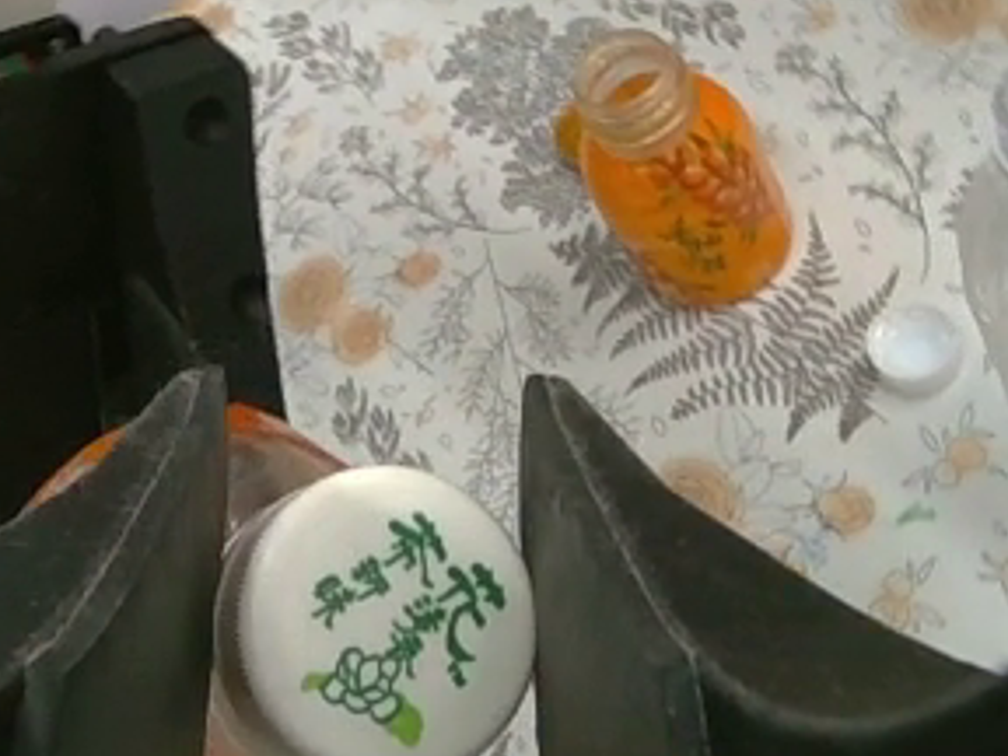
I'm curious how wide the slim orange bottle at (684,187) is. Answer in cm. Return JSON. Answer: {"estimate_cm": 6.1}
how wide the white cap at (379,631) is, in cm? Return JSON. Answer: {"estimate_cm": 2.8}
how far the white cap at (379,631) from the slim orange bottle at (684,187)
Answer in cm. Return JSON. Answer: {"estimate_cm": 37.6}
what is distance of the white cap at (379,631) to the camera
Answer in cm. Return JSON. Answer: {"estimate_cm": 12.1}
